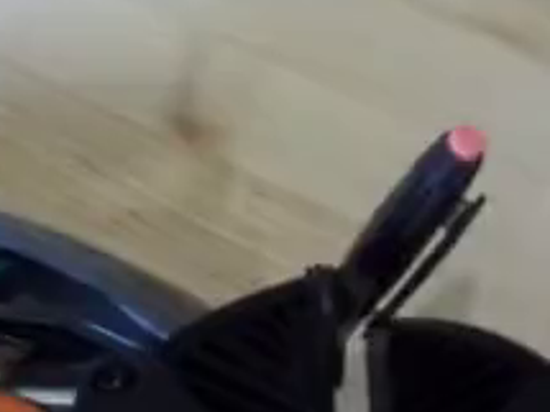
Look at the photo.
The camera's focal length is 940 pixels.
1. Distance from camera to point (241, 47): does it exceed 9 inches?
Yes
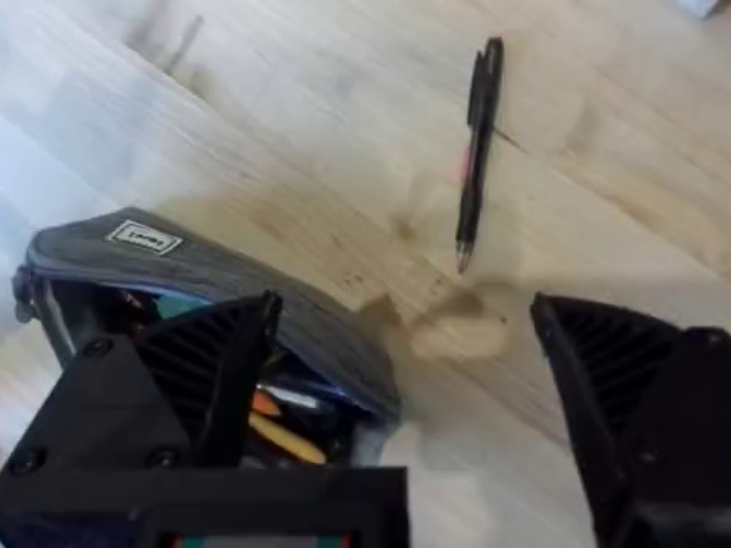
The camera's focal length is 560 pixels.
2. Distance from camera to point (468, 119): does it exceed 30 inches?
No
